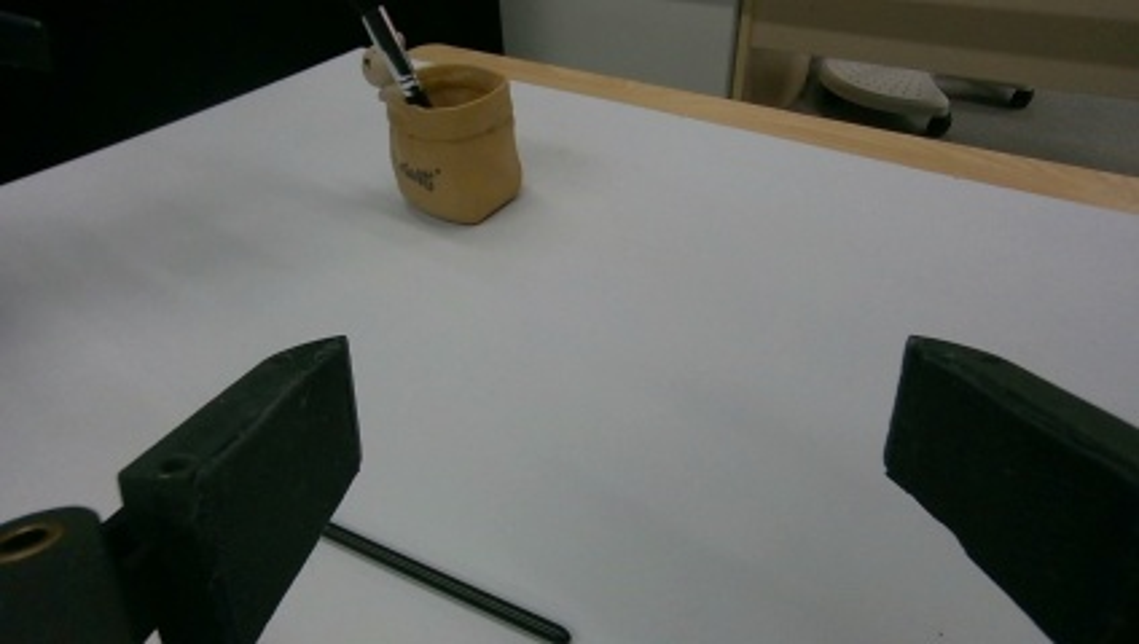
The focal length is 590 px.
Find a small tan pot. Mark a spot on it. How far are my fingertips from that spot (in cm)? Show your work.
Where the fingertips would meet: at (614, 355), depth ≈ 11.2 cm
Small tan pot: at (458, 167), depth ≈ 34.5 cm
Forward = object depth − fingertip depth = 34.5 − 11.2 = 23.3 cm
Right of the fingertips ≈ -7.4 cm
Down from the fingertips ≈ -9.8 cm
Total distance = √(forward² + right² + down²) = √(23.3² + (-7.4)² + (-9.8)²) = 26.3 cm
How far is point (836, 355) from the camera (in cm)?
27.1
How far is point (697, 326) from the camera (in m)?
0.29
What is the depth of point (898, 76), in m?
1.74
